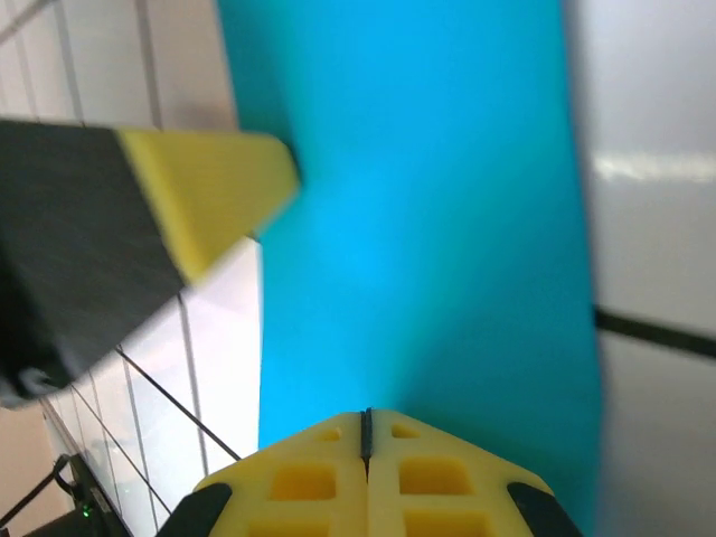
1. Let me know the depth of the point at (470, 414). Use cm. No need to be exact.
9 centimetres
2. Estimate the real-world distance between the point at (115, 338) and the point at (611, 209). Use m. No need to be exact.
0.10 metres
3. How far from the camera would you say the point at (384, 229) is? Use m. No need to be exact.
0.10 metres
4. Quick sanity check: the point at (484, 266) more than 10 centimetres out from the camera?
no
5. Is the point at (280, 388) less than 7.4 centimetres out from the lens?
no
